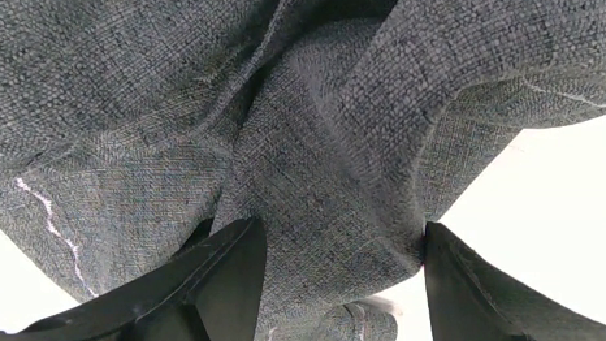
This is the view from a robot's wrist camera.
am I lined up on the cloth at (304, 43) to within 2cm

no

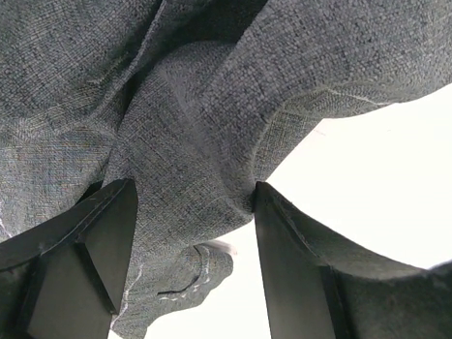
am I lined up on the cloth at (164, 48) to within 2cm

no

